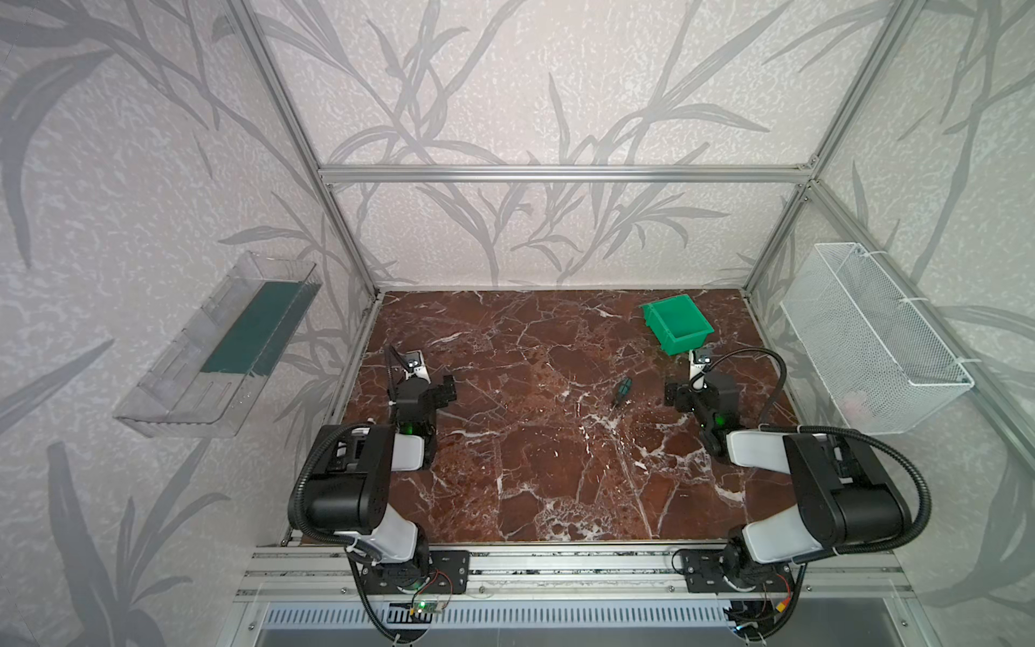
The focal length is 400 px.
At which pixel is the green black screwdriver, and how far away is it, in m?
(626, 386), 0.997 m
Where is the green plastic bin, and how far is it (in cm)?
(676, 323), 105.2 cm
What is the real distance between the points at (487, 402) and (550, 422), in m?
0.168
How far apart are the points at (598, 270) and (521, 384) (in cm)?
45.2
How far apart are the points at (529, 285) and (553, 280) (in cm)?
7.9
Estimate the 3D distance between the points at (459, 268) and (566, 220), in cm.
36.7
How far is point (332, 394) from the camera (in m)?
1.060
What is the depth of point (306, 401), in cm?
94.3
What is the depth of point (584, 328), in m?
1.139
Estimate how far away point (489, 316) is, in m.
1.171
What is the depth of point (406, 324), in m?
1.153
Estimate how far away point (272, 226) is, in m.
0.838
